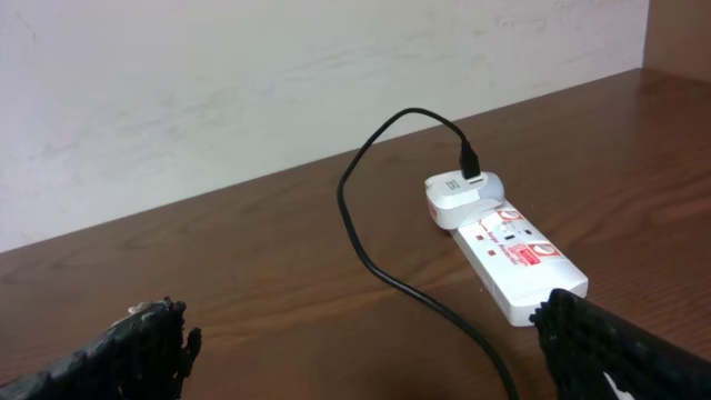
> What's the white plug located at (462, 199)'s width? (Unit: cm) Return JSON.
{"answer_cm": 7.2}
